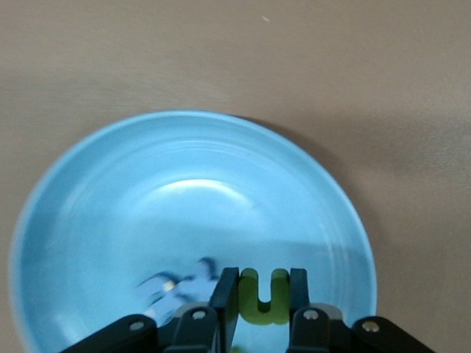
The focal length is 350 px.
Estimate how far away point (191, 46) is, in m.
0.195
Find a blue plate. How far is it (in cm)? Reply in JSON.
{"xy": [163, 190], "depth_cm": 20.2}
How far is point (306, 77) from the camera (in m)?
0.196
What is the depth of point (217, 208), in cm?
20.4
